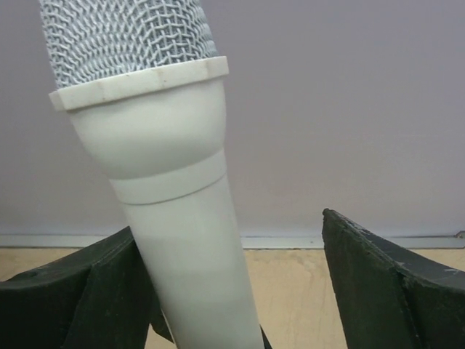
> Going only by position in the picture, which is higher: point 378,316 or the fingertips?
the fingertips
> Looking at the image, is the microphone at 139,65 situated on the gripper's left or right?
left
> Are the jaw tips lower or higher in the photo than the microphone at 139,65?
lower
